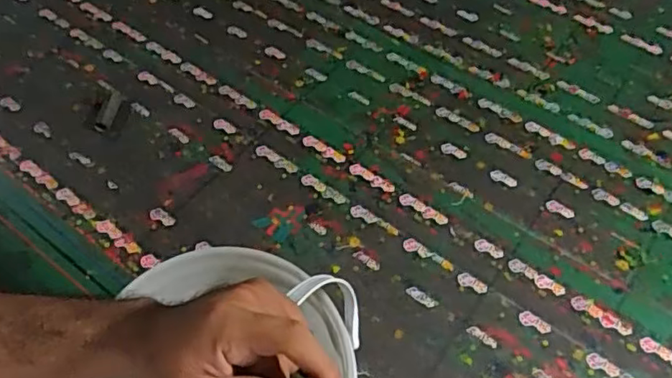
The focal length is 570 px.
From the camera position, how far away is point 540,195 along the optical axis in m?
0.726

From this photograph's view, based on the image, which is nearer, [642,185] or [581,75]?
[642,185]

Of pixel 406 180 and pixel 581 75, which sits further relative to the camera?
pixel 581 75

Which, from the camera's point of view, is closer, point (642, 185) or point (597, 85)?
point (642, 185)

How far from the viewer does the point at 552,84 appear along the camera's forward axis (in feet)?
2.774

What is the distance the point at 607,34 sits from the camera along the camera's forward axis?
92.3cm

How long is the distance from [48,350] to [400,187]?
1.525 ft

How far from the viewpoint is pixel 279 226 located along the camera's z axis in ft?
2.262

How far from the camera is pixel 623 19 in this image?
94.1 centimetres

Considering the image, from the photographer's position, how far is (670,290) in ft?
2.150

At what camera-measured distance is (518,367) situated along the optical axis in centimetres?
59.9

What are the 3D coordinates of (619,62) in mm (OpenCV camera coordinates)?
(434, -193, 877)

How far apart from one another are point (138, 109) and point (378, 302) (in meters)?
0.432

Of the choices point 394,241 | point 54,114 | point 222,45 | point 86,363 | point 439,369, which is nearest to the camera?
point 86,363

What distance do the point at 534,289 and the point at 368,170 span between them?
9.69 inches

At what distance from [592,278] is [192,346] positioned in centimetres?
51.5

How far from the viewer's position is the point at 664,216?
71.4 centimetres

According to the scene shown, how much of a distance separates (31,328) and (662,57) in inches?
36.41

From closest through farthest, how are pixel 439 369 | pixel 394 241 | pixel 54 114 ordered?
1. pixel 439 369
2. pixel 394 241
3. pixel 54 114

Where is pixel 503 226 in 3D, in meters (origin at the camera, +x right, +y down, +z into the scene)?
(0.204, 0.046, 0.697)

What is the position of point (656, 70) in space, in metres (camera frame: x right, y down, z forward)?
(0.486, -0.180, 0.869)

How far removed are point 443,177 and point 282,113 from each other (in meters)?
0.240

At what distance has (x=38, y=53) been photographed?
861 mm
